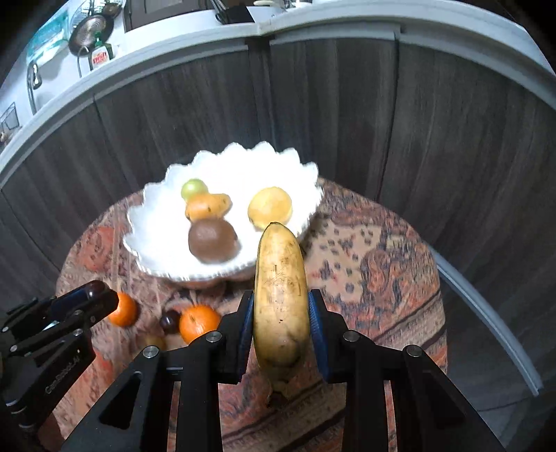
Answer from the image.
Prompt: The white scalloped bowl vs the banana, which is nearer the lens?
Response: The banana

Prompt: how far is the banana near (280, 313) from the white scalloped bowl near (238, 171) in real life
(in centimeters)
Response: 31.9 centimetres

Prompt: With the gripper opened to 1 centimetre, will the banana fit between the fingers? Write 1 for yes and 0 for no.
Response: 0

